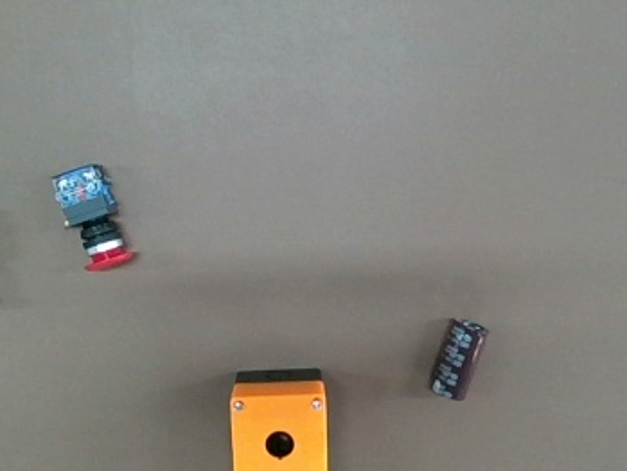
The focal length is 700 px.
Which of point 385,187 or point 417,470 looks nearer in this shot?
point 385,187

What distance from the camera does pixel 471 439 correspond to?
594 mm

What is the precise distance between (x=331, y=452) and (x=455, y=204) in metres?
0.235

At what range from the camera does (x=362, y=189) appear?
560 mm

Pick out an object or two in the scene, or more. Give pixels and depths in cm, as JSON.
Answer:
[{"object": "orange box", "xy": [277, 435], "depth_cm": 53.6}, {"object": "button", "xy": [96, 216], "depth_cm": 52.7}]

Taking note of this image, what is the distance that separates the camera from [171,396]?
579 mm

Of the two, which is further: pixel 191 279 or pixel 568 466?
pixel 568 466

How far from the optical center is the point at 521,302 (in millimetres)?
579

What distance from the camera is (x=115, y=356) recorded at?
0.572 m

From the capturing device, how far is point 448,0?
1.777ft

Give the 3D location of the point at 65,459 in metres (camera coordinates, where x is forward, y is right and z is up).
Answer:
(0.583, -0.212, -0.191)

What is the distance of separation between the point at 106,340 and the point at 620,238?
1.419 feet

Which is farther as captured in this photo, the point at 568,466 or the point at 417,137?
the point at 568,466

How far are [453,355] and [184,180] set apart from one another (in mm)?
258

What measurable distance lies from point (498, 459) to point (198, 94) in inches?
15.66

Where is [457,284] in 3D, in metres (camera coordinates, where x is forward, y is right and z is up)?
(0.574, 0.119, -0.041)

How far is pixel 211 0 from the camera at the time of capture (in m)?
0.535

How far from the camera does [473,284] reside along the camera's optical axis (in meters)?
0.575
